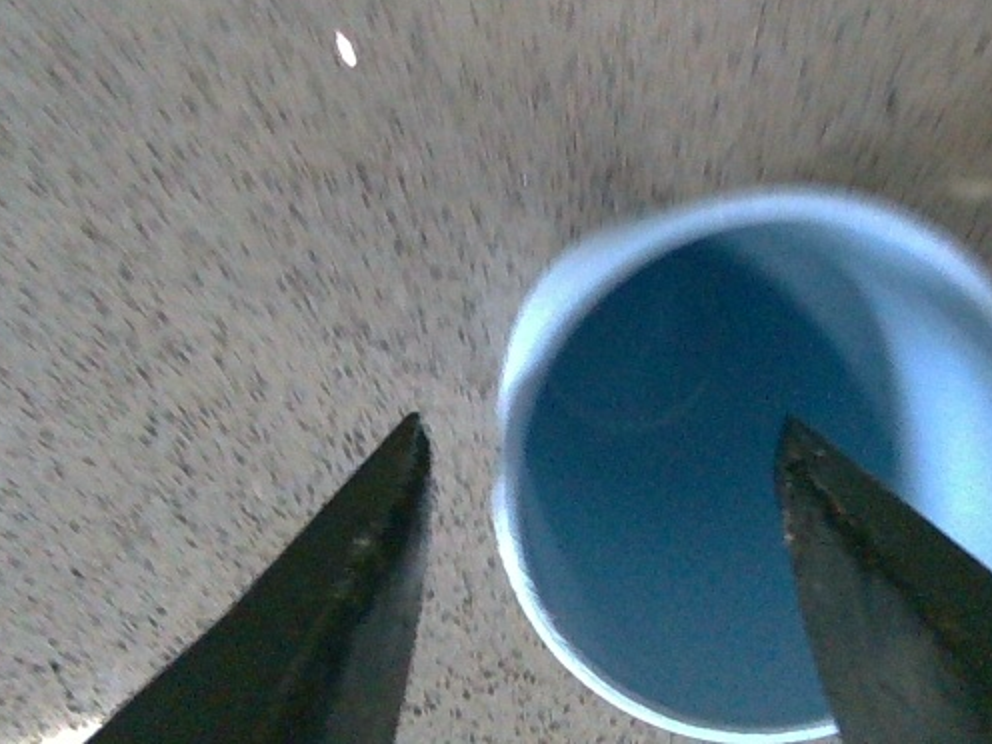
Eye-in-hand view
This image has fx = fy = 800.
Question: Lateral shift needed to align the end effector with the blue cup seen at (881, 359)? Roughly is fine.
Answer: Right 50 millimetres.

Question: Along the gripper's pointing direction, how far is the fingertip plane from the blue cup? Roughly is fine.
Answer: 27 millimetres.

